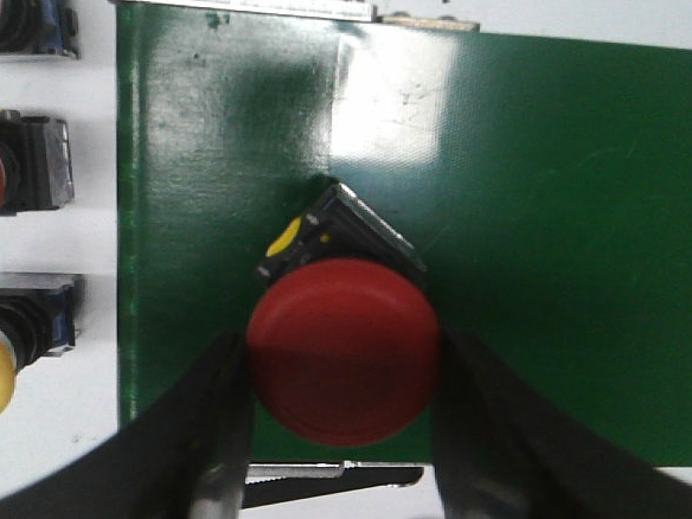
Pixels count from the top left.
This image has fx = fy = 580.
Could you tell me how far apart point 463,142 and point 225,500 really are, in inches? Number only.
5.3
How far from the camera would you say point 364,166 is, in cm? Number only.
18.7
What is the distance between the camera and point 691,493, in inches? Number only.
2.4
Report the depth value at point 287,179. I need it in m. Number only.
0.185
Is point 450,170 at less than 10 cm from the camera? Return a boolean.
False
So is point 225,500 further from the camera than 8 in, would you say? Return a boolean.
False
